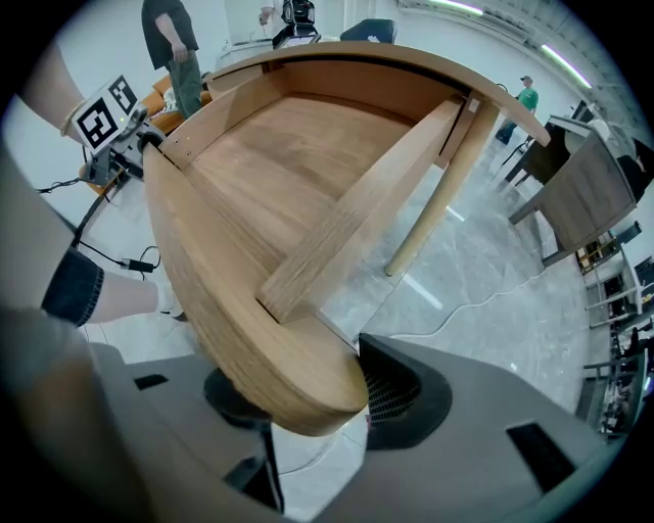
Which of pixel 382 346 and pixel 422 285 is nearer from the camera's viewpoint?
pixel 382 346

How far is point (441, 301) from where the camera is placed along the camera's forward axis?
0.403 metres

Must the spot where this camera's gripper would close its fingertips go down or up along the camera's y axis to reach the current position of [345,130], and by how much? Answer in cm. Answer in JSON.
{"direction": "up", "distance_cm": 23.0}

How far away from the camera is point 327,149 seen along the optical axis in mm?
160

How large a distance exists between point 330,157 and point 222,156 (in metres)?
0.171

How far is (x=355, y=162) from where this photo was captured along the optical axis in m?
0.148

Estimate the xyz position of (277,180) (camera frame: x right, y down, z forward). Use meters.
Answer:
(-0.052, -0.087, 0.151)

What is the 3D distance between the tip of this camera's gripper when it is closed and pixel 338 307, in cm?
31.0

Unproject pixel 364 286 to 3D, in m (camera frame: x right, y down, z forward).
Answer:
(0.112, 0.074, 0.427)

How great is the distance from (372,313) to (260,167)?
407mm

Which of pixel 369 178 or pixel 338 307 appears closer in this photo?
pixel 369 178

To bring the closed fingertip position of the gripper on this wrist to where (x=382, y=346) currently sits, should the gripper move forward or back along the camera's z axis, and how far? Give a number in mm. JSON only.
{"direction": "back", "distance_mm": 27}

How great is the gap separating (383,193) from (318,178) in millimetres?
81

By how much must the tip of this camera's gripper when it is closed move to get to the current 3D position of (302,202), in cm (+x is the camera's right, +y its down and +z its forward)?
(-1.4, -10.9, 3.6)

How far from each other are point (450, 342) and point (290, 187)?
0.563 m

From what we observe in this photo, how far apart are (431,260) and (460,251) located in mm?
158

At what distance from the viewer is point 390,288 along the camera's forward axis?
0.423 m

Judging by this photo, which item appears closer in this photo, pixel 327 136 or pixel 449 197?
pixel 327 136

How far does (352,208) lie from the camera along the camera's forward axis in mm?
92

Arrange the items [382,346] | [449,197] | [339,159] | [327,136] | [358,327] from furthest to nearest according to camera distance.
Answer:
[358,327] → [449,197] → [327,136] → [339,159] → [382,346]

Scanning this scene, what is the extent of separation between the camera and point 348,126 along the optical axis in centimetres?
17.3

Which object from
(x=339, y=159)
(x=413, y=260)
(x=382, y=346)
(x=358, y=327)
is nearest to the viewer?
(x=382, y=346)

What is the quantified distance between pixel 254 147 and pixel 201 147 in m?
0.130

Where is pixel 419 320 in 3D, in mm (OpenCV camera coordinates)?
(272, 172, 386)

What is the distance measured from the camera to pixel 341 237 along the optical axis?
0.289ft

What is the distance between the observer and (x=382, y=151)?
5.83 inches

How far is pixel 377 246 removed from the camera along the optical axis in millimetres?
476
